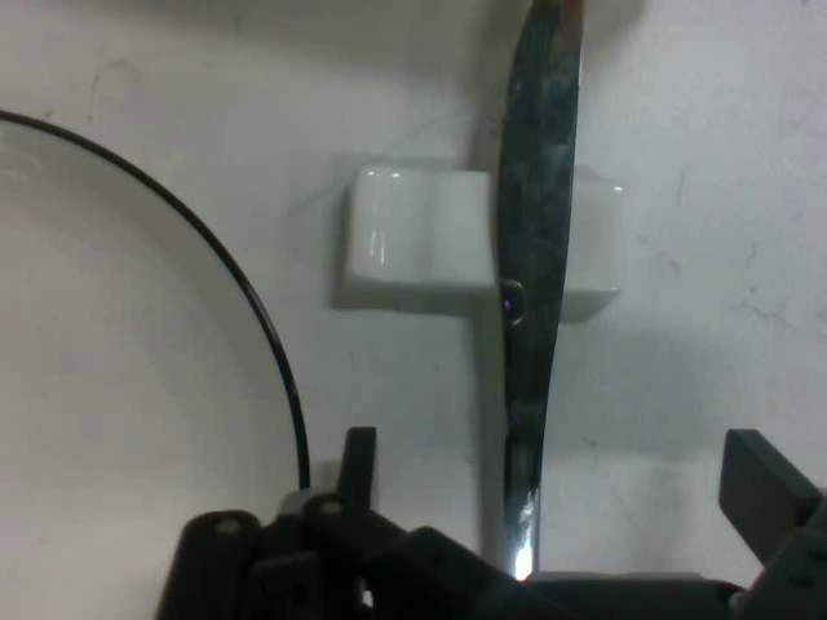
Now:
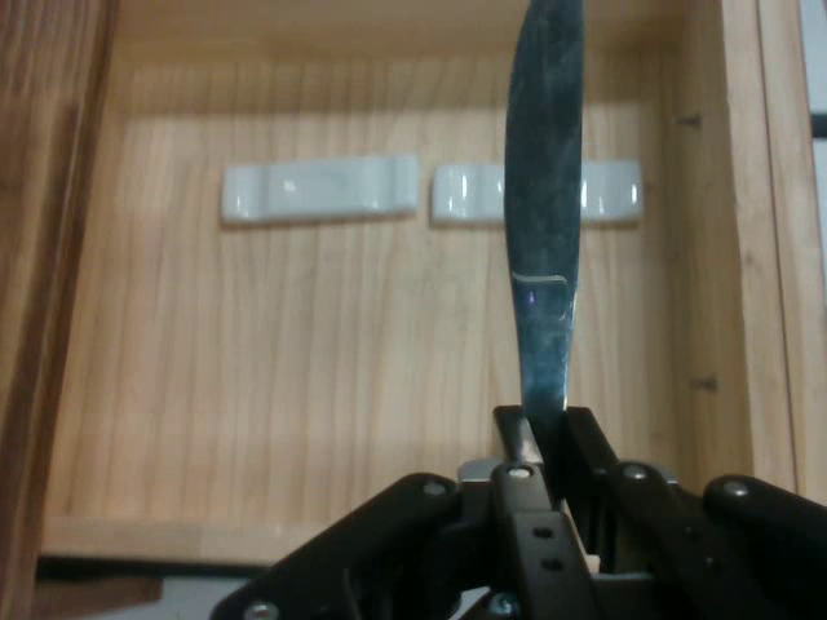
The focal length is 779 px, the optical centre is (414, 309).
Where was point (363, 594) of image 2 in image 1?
on the gripper
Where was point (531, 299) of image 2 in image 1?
moved
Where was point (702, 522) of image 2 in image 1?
on the gripper
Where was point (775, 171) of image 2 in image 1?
out of view
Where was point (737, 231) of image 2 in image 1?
out of view
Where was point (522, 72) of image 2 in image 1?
moved
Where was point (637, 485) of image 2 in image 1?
on the gripper
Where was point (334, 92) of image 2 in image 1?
out of view
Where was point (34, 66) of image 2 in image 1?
out of view
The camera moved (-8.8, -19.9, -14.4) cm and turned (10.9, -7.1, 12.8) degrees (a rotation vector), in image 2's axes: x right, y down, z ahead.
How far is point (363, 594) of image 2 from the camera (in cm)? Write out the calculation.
Same point in image 1: it moves with the camera, so can't triangulate
Depth by eye ≈ 11.2 cm
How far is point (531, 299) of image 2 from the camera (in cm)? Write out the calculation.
Same point in image 1: it moved, so can't triangulate
Depth by eye ≈ 17.1 cm
